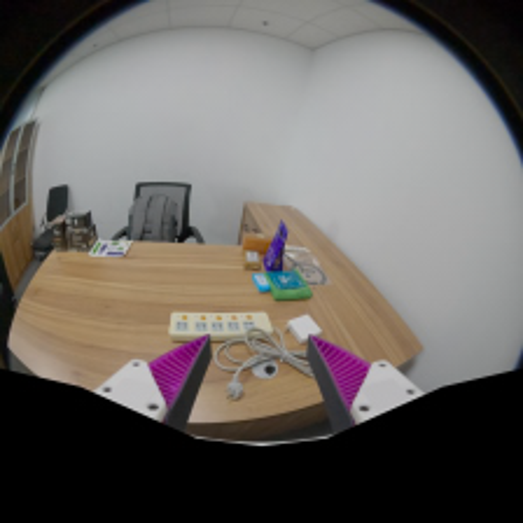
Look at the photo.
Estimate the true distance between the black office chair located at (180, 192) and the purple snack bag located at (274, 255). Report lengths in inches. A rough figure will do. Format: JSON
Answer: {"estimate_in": 35}
